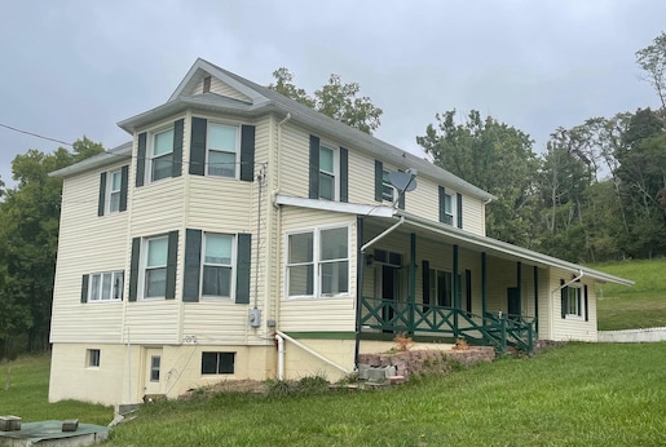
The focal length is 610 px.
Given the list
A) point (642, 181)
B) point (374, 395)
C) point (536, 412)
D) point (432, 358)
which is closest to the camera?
point (536, 412)

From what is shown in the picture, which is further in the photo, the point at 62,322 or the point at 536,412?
the point at 62,322

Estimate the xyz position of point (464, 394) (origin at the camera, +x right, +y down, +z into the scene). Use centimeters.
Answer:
(195, 254, 899)

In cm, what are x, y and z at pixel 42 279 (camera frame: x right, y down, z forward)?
(-1724, 333, 3594)

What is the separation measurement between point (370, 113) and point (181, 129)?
21.8 meters

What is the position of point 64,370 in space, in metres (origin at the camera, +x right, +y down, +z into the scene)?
(-7.39, 4.03, 16.62)

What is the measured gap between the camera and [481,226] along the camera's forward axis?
72.4 ft

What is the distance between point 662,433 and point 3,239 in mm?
37249

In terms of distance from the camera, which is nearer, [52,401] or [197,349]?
[197,349]

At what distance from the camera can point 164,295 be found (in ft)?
43.8

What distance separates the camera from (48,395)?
17.3m

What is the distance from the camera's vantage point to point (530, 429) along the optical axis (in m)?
6.19

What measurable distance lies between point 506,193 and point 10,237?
2889 centimetres

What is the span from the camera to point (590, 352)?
15226mm

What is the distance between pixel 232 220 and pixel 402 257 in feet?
17.3

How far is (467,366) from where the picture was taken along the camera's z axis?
12648 mm

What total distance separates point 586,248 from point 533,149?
9.52 m

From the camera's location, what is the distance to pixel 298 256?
13453mm

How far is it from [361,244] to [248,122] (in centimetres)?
417

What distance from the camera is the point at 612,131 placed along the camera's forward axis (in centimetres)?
6093

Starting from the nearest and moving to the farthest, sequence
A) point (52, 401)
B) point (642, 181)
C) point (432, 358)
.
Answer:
point (432, 358)
point (52, 401)
point (642, 181)

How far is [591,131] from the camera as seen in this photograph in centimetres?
6237

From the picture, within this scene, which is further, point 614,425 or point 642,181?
point 642,181
